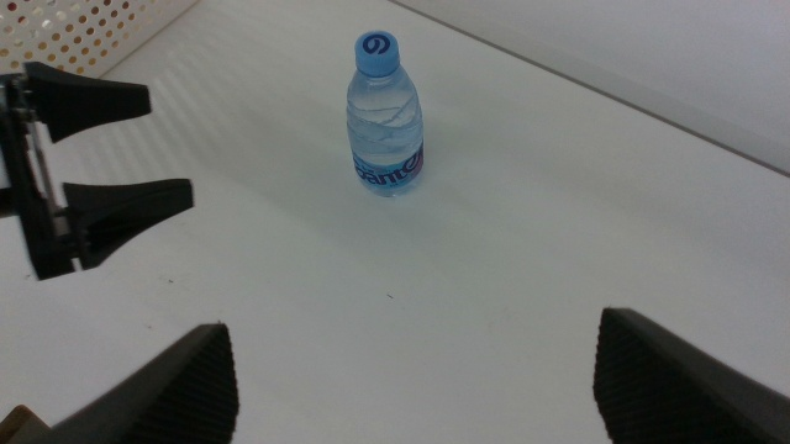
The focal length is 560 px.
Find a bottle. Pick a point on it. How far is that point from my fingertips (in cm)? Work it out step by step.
Where the fingertips would meet: pixel (420, 375), depth ≈ 11.9 cm
Bottle: pixel (383, 111), depth ≈ 44.4 cm
Forward = object depth - fingertip depth = 44.4 - 11.9 = 32.5 cm
Right of the fingertips ≈ -0.9 cm
Down from the fingertips ≈ -12.2 cm
Straight-line distance = √(forward² + right² + down²) = √(32.5² + (-0.9)² + (-12.2)²) = 34.7 cm
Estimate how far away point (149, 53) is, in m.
0.611
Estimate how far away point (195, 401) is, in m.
0.101
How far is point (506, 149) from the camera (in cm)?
54.9
